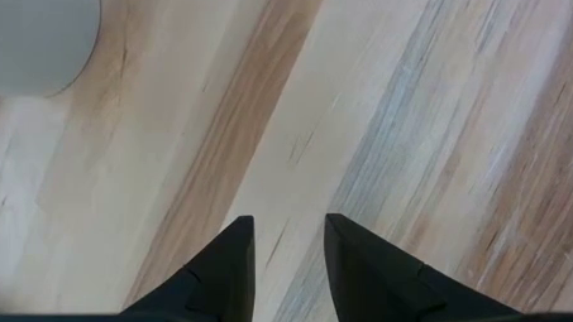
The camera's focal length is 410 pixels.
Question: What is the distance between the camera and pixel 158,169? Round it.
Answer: 22 centimeters.

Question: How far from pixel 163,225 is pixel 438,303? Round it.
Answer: 18 centimeters.

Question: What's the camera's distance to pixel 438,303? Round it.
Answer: 6 centimeters.

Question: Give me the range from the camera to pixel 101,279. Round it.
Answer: 23 centimeters.

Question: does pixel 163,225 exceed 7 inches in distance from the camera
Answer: Yes.

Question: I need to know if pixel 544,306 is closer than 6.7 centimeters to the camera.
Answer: No.

